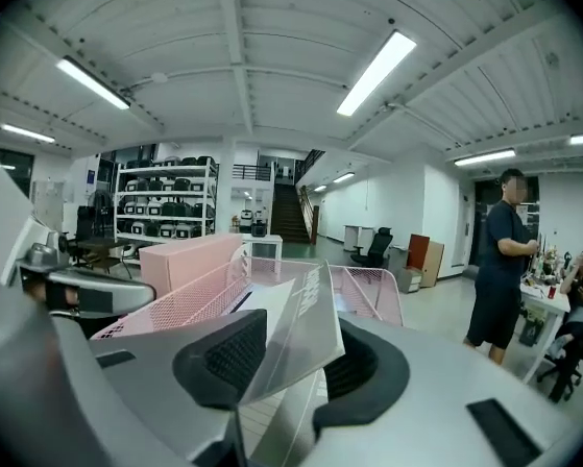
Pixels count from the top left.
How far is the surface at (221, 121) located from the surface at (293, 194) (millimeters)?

Around 3123 millimeters, point to point.

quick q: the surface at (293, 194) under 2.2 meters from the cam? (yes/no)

no

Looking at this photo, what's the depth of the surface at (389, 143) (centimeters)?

Somewhere near 263.6 centimeters.

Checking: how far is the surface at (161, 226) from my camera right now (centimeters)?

The camera is 231.9 centimeters from the surface at (161, 226).

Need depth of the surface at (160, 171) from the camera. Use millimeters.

Around 2206 millimeters.

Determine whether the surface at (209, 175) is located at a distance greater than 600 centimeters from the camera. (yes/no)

no

